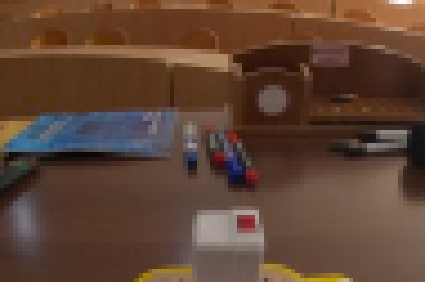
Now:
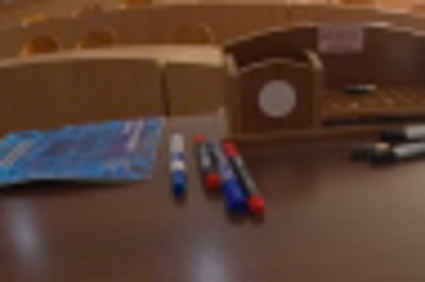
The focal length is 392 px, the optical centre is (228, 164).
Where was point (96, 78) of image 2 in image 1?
[106, 74]
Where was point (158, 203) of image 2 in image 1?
[174, 174]
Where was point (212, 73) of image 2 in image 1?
[217, 77]
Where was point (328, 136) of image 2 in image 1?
[313, 133]
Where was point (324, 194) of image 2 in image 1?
[305, 175]
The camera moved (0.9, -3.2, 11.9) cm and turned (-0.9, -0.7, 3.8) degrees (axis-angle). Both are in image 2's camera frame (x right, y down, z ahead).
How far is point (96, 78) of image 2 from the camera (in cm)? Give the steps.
In image 1: (106, 74)
Lens distortion: too large to triangulate
Depth: about 197.0 cm
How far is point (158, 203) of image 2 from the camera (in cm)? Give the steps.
In image 1: (174, 174)
Lens distortion: small
Without the rotation = (174, 174) rotated by (0.9, 0.7, -3.8) degrees = (179, 171)
Shift in y = 171 - 203 = -32 px
Pixels from centre = 171 - 164 = 7 px
Depth = (focal length * move down - pixels from centre * move ahead) / shift = (392 * (-3.2) - 7 * 11.9) / (-32) = (-1254.4 - 83.3) / (-32) = -1337.7 / (-32) = 41.8 cm
